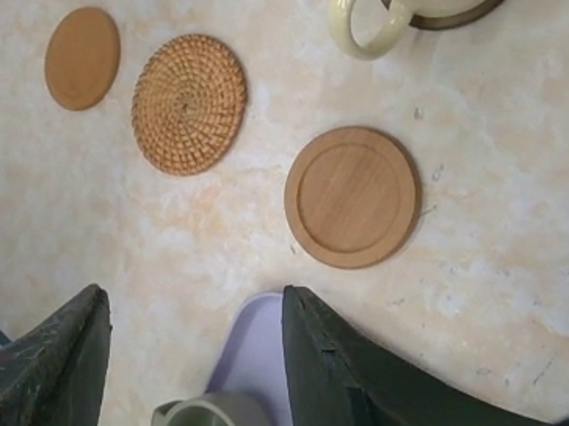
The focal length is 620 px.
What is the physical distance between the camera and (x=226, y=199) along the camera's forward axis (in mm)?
447

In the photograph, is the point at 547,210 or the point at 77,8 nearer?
the point at 547,210

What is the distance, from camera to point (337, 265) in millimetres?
397

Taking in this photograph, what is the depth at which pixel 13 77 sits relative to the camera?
1.885 feet

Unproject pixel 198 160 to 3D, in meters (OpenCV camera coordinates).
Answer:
(-0.065, -0.039, 0.454)

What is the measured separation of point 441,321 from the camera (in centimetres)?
37.1

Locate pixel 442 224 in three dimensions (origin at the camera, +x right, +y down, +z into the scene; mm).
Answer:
(92, 7, 372)

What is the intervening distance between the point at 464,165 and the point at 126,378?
310 millimetres

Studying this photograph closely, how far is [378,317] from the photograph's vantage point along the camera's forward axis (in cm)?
38.9

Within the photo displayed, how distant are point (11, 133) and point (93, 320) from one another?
51.6 cm

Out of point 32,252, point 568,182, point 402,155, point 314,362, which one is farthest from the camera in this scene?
point 32,252

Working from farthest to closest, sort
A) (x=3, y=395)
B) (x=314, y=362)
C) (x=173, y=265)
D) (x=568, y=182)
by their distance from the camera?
(x=173, y=265) → (x=568, y=182) → (x=314, y=362) → (x=3, y=395)

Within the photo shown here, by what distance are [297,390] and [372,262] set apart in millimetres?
262

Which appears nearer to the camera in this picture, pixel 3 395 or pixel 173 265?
pixel 3 395

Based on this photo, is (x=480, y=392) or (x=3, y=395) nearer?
(x=3, y=395)

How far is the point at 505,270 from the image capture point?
355mm

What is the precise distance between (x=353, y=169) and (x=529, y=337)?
0.452 ft

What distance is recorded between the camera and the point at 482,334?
359 mm

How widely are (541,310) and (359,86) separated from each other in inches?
6.67

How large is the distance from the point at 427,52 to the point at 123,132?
25.1 cm

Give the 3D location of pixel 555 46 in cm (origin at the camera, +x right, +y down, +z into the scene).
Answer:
(14.5, -9.0, 34.7)

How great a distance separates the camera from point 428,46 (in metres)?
0.38

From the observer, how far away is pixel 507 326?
35.3cm
